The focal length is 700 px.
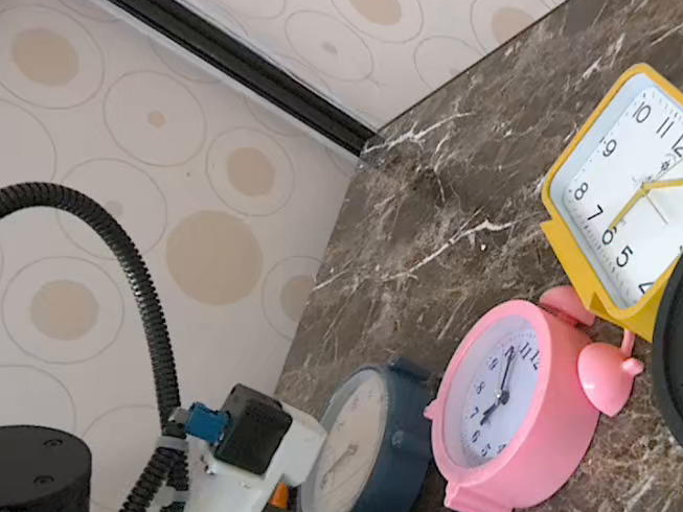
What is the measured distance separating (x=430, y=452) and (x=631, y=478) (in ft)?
0.591

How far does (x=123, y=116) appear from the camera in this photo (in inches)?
35.13

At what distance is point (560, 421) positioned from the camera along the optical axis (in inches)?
13.21

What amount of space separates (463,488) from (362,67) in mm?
607

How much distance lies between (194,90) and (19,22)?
0.556 feet

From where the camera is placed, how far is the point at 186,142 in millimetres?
915

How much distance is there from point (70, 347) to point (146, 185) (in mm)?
183

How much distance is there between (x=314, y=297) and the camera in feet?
2.778

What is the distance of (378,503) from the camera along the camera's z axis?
47.0 cm

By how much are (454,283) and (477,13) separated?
11.77 inches

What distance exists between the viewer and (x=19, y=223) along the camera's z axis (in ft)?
2.728

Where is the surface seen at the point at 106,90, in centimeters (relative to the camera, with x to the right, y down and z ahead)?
(-23.7, -16.4, 89.0)

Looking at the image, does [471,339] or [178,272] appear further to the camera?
[178,272]

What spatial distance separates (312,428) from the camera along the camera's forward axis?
36.8cm

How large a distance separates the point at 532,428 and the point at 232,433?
143mm

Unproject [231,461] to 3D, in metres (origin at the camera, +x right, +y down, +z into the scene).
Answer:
(-0.048, 0.092, 0.357)

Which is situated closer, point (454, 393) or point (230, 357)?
point (454, 393)

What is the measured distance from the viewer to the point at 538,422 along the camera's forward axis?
0.334 m

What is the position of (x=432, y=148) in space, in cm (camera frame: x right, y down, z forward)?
(9.7, -10.0, 72.5)

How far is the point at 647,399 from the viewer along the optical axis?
322mm
